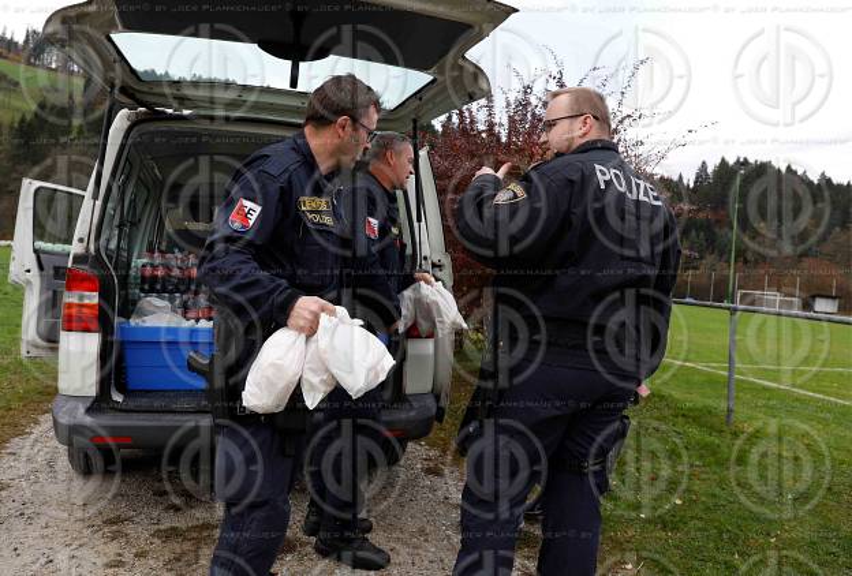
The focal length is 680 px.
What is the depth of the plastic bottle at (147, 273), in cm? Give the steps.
Opposite edges: (149, 253), (147, 294)
True size: about 30.2 cm
Size in the image = sqrt((149 - 147)^2 + (294 - 253)^2) = 41 px
Depth = focal length * true size / size in the image = 680 * 30.2 / 41 = 500.9 cm
